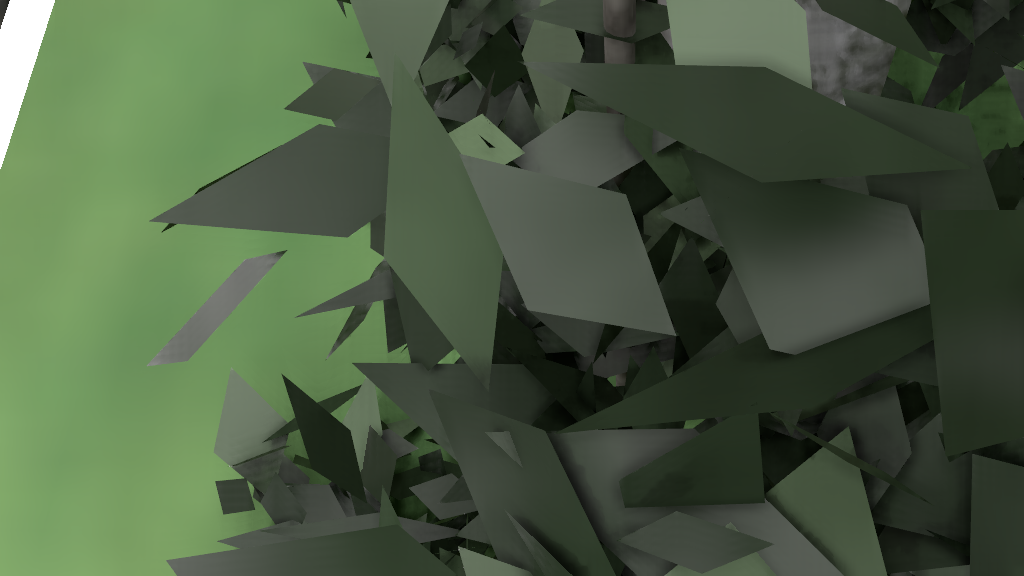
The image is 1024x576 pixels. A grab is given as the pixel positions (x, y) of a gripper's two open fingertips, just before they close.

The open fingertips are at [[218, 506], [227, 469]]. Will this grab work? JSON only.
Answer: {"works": true}

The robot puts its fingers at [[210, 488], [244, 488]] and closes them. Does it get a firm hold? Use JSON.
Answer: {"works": false, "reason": "finger_hits_object"}

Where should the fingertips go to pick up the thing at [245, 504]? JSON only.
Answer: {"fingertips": [[207, 480], [263, 492]]}

